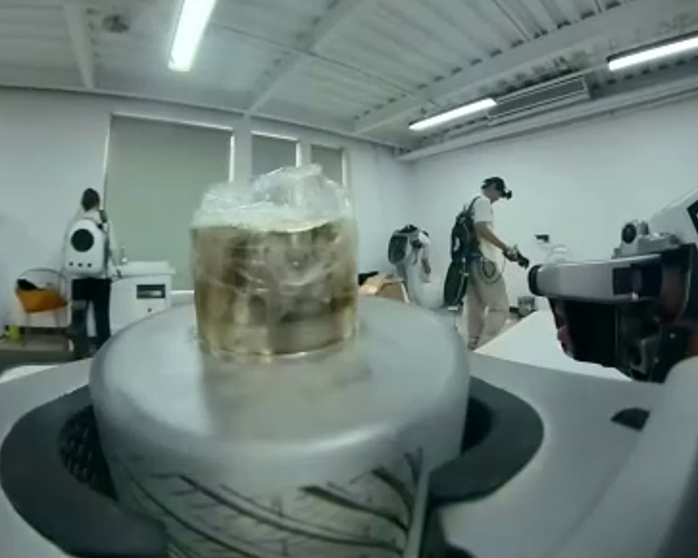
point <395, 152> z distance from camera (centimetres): 504
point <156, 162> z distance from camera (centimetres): 276
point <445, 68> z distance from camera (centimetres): 266
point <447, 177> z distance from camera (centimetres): 477
